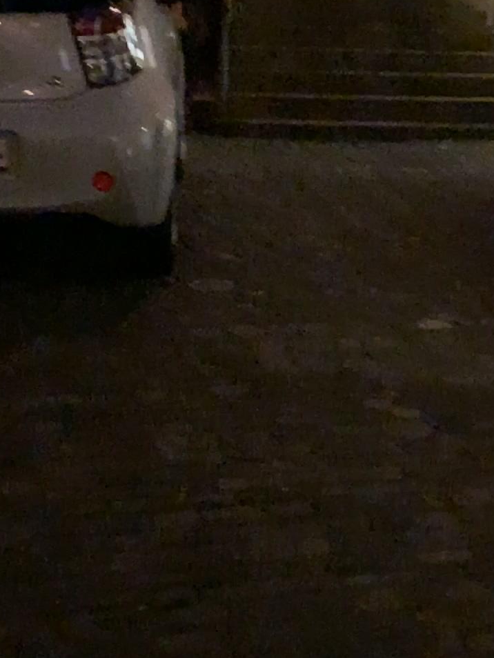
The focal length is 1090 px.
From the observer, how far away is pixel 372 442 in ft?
9.59

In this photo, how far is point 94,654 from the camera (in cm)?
211

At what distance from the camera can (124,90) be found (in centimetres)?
390

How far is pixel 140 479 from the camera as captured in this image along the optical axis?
276 cm

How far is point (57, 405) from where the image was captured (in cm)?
316

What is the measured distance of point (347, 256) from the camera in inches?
176

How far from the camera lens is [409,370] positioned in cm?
338

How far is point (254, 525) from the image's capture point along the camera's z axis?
2544 millimetres

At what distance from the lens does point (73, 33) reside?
12.7 ft

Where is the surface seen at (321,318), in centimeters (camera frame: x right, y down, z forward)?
(26, -4, 380)
